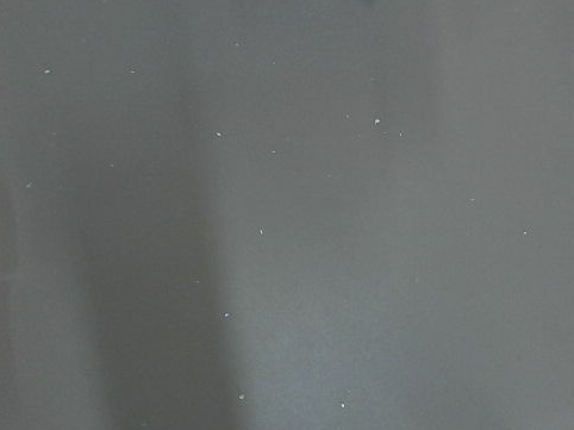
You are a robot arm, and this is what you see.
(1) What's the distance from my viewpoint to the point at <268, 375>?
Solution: Roughly 37.1 centimeters from the viewpoint.
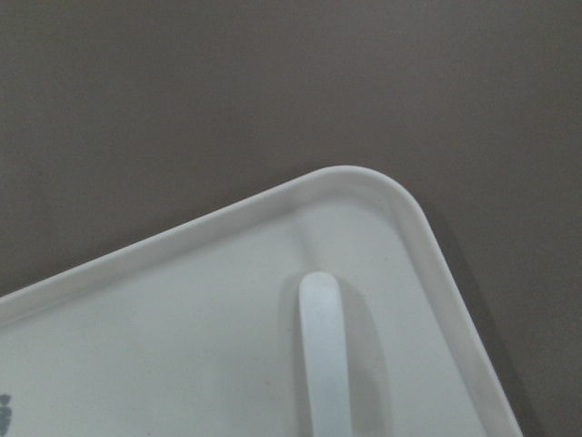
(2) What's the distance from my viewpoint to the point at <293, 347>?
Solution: Roughly 17.7 centimeters from the viewpoint.
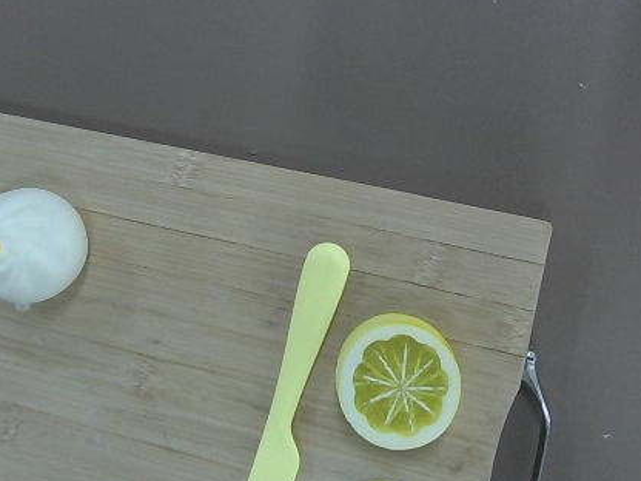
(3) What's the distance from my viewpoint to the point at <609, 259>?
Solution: Roughly 33.9 centimeters from the viewpoint.
